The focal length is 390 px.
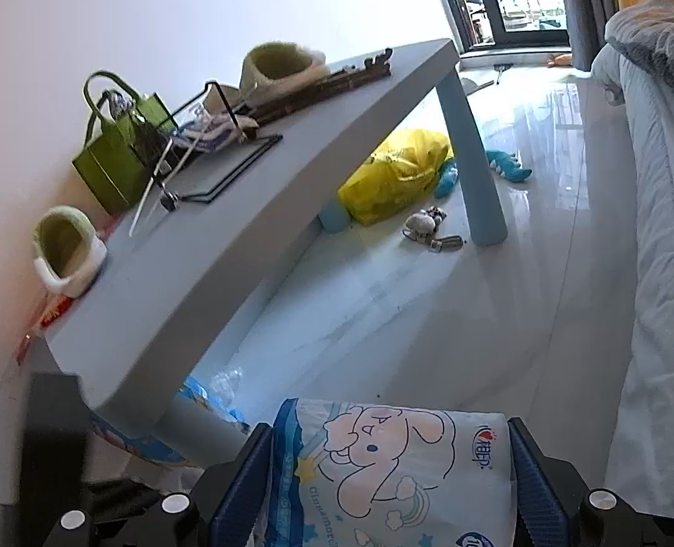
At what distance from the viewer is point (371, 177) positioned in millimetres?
996

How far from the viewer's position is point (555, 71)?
1.408 m

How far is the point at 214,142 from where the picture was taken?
489mm

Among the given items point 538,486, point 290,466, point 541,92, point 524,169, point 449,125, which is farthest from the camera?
point 541,92

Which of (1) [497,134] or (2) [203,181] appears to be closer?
(2) [203,181]

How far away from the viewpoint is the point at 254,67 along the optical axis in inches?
20.70

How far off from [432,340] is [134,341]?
55.7 centimetres

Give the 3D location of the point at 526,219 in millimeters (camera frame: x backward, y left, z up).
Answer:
(-814, -434, 136)

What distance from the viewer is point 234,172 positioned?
0.409m

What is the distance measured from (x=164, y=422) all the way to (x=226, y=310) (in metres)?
0.106

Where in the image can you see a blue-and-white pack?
(390, 502)

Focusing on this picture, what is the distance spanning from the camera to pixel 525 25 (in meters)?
1.619

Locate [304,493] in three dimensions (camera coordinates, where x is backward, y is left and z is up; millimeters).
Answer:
(-91, 10, -59)

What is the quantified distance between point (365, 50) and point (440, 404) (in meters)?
1.231

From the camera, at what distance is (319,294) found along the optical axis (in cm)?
94.2

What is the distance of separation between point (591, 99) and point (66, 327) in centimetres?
163.5

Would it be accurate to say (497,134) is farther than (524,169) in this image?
Yes

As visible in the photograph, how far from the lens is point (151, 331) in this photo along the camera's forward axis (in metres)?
0.265
